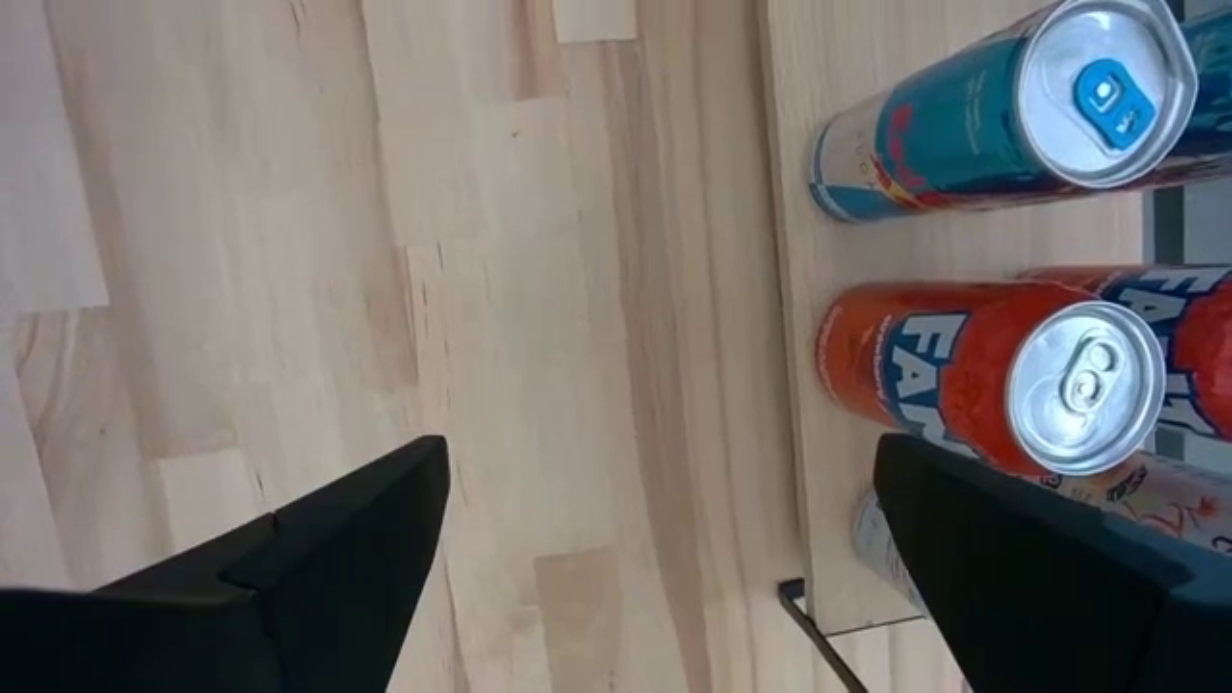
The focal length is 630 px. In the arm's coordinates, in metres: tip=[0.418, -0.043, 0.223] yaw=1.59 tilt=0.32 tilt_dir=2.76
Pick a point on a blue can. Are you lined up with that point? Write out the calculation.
Blue can: at (1042, 118)
Spot straight below the gripper: (574, 357)
Error right in the image: about 0.113 m
Error up in the image: about 0.078 m
Image right, in the arm's axes = (cos(yaw), sin(yaw)) = (cos(1.59), sin(1.59)) = (-0.019, 1.000)
Image up, in the arm's axes = (-sin(yaw), cos(yaw)) = (-1.000, -0.019)
Move = error right * image right + error up * image up = 0.113 * (-0.019, 1.000) + 0.078 * (-1.000, -0.019) = (-0.080, 0.112) m
New position = tip + move = (0.418, -0.043) + (-0.080, 0.112) = (0.338, 0.069) m
Distance to move = sqrt((-0.080)^2 + 0.112^2) = 0.138 m
Lined up (within 0.02 m)? 0.138 >= 0.02, so no
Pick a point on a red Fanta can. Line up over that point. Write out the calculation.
Red Fanta can: at (1179, 297)
Spot straight below the gripper: (574, 357)
Error right in the image: about 0.207 m
Error up in the image: about 0.031 m
Image right, in the arm's axes = (cos(yaw), sin(yaw)) = (cos(1.59), sin(1.59)) = (-0.019, 1.000)
Image up, in the arm's axes = (-sin(yaw), cos(yaw)) = (-1.000, -0.019)
Move = error right * image right + error up * image up = 0.207 * (-0.019, 1.000) + 0.031 * (-1.000, -0.019) = (-0.035, 0.206) m
New position = tip + move = (0.418, -0.043) + (-0.035, 0.206) = (0.383, 0.163) m
Distance to move = sqrt((-0.035)^2 + 0.206^2) = 0.209 m
Lined up already (within 0.02 m)? 0.209 >= 0.02, so no
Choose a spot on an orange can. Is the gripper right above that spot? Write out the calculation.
Orange can: at (1007, 366)
Spot straight below the gripper: (574, 357)
Error right in the image: about 0.119 m
Error up in the image: about 0.009 m
Image right, in the arm's axes = (cos(yaw), sin(yaw)) = (cos(1.59), sin(1.59)) = (-0.019, 1.000)
Image up, in the arm's axes = (-sin(yaw), cos(yaw)) = (-1.000, -0.019)
Move = error right * image right + error up * image up = 0.119 * (-0.019, 1.000) + 0.009 * (-1.000, -0.019) = (-0.011, 0.119) m
New position = tip + move = (0.418, -0.043) + (-0.011, 0.119) = (0.407, 0.076) m
Distance to move = sqrt((-0.011)^2 + 0.119^2) = 0.120 m
Lined up (within 0.02 m)? 0.120 >= 0.02, so no
